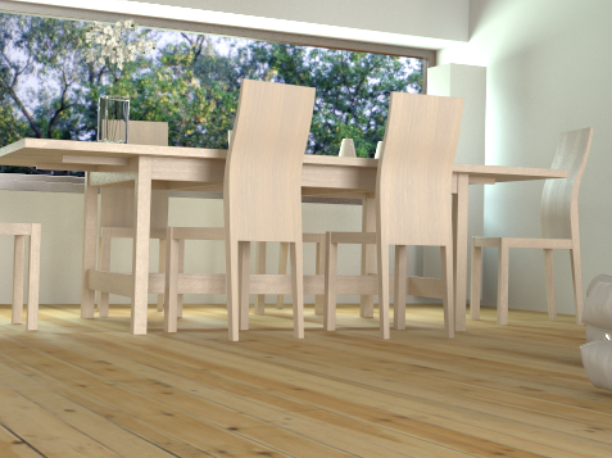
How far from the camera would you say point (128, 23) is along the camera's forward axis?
4.92 meters

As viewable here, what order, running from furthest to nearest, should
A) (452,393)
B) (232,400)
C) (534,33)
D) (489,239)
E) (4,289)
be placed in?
1. (534,33)
2. (4,289)
3. (489,239)
4. (452,393)
5. (232,400)

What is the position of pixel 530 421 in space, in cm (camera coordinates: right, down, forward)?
(50, 43, 256)

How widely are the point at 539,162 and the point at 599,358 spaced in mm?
4160

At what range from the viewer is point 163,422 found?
2.41 m

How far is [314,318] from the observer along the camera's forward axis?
19.0 feet

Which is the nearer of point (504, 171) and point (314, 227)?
point (504, 171)

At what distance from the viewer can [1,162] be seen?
17.1 ft

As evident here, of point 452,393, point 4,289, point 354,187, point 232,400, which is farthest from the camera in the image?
point 4,289

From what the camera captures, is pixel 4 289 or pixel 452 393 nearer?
pixel 452 393

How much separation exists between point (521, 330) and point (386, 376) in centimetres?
215

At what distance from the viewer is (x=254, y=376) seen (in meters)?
3.27

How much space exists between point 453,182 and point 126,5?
2.65 metres

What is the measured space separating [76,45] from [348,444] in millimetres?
5235

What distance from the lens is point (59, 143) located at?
4.34 metres

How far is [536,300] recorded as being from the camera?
7035 mm

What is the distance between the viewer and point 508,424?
8.25 feet

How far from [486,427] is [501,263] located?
10.8 ft

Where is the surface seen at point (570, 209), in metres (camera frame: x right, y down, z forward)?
(1.35, -0.10, 5.81)

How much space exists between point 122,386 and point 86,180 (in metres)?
2.61

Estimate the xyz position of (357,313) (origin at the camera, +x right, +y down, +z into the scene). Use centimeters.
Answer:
(28, 47, 631)

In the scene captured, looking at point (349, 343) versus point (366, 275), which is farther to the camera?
point (366, 275)

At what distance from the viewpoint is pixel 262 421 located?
2.46 metres
